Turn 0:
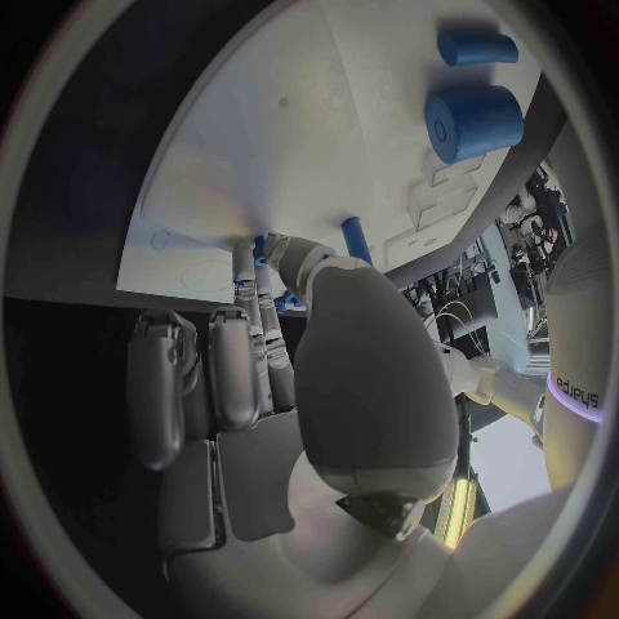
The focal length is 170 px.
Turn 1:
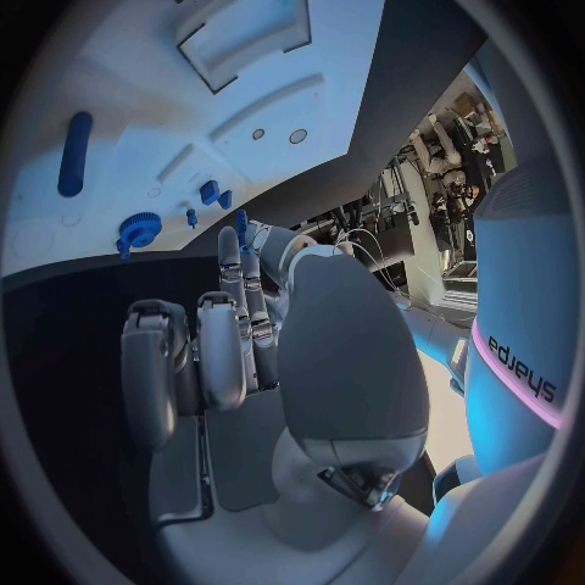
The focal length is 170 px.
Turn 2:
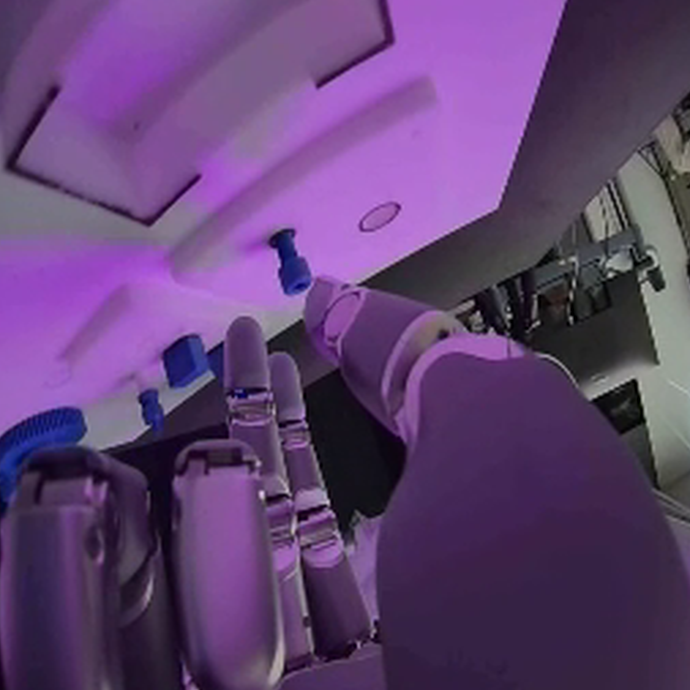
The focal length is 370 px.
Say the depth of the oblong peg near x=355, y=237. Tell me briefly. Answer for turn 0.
Maybe 127 mm.
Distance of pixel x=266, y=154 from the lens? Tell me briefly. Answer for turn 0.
About 74 mm.
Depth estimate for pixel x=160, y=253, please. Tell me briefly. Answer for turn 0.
Maybe 114 mm.
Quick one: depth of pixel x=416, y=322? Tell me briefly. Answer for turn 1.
Roughly 364 mm.
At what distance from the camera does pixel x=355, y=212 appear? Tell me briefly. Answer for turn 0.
Roughly 139 mm.
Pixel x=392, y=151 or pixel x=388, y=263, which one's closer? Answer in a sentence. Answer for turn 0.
Pixel x=392, y=151 is closer.
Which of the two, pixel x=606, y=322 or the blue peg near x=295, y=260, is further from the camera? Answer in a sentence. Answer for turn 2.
Pixel x=606, y=322 is more distant.
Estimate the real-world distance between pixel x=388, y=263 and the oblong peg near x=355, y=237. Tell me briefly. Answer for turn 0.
About 195 mm apart.
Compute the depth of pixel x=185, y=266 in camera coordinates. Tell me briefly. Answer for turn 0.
Depth: 141 mm.
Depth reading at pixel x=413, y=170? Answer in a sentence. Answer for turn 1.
It's roughly 2137 mm from the lens.
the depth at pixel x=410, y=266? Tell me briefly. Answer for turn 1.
Estimated at 2644 mm.
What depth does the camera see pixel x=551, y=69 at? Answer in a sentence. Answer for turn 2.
It's 134 mm away.
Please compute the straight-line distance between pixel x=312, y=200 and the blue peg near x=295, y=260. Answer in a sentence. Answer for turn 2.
They're about 20 mm apart.
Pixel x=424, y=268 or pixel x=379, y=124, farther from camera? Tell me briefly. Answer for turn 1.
pixel x=424, y=268
